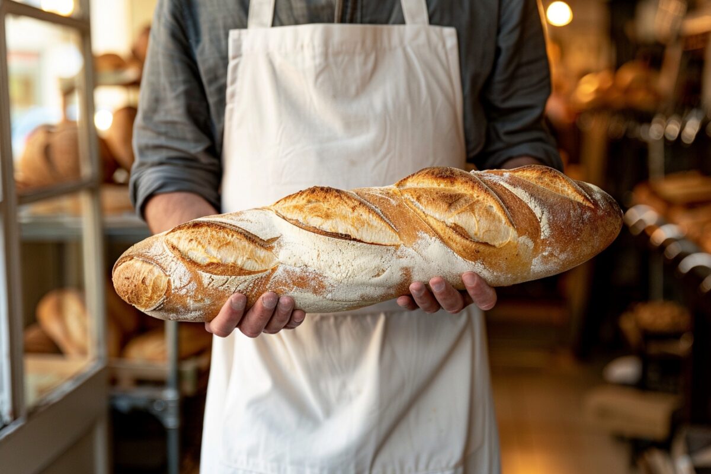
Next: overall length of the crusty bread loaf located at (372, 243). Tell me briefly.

around 0.510 m

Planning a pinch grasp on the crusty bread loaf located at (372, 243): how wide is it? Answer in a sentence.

I'd estimate 0.111 m.

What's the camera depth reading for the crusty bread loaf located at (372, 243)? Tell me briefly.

Looks like 1.141 m.

